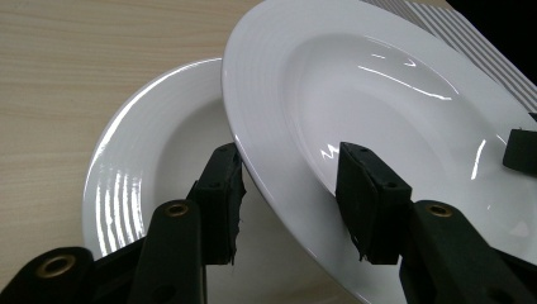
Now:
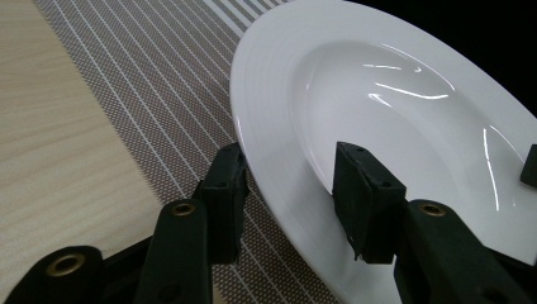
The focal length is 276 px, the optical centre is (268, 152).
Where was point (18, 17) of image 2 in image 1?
out of view
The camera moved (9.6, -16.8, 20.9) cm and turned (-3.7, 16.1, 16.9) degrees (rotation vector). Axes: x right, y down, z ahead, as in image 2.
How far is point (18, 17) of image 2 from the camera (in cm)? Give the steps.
Match in image 1: out of view, so can't triangulate
Depth by eye ≈ 20.0 cm
